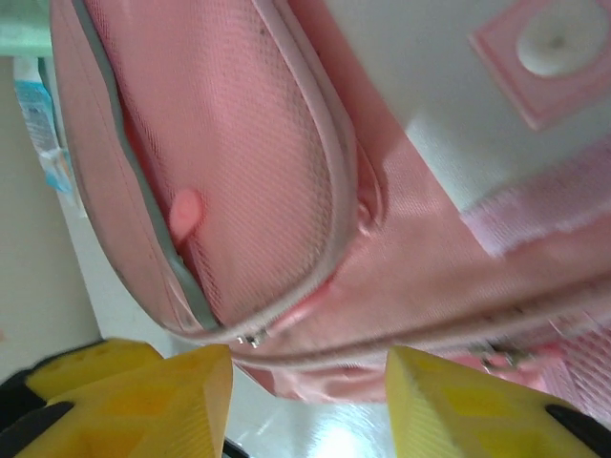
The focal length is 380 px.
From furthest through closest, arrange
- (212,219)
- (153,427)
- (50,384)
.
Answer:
1. (50,384)
2. (212,219)
3. (153,427)

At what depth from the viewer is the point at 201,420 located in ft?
0.231

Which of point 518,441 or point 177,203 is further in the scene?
point 177,203

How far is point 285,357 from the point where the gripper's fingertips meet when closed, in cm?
6.6

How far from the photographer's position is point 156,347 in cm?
49.6

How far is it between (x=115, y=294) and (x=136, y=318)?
0.170 ft

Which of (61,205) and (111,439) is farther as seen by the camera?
(61,205)

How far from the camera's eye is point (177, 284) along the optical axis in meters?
0.158

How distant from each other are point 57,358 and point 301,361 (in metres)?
0.137

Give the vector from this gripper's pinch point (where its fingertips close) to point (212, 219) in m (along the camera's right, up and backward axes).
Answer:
(-0.037, 0.037, -0.052)

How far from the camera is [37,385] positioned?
180mm

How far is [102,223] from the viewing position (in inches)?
7.61

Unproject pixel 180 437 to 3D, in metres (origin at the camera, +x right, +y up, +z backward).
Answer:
(-0.020, -0.034, -0.060)

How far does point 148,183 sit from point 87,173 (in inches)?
2.10

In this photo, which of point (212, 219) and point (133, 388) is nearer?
point (133, 388)

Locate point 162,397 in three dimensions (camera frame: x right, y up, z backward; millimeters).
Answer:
(-27, -33, -72)

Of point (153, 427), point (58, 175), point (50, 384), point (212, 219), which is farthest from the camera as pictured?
point (58, 175)

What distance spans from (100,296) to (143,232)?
48.4cm

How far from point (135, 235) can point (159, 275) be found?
2.4 centimetres

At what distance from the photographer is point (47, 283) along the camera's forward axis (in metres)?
0.614

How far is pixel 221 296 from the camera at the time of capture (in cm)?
15.0

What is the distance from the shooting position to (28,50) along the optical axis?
0.383m

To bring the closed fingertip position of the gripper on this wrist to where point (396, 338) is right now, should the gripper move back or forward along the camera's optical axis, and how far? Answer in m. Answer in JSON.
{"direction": "forward", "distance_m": 0.027}

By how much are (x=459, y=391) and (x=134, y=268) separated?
0.517 ft

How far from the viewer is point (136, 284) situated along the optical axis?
18.3 cm

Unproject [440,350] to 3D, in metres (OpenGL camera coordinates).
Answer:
(0.041, -0.037, -0.113)

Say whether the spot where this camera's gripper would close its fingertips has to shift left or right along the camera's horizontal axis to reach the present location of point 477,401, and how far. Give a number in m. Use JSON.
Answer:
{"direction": "right", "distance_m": 0.032}
